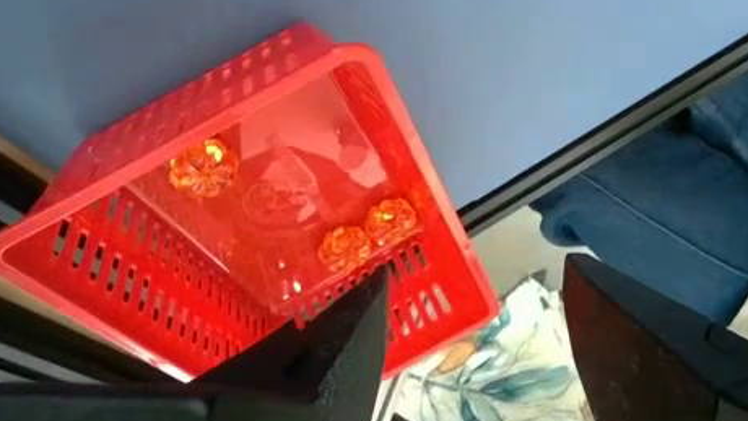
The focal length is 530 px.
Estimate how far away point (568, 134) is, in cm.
26.2
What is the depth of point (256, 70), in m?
0.152
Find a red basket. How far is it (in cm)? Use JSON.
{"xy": [181, 270], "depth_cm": 20.4}
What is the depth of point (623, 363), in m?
0.078
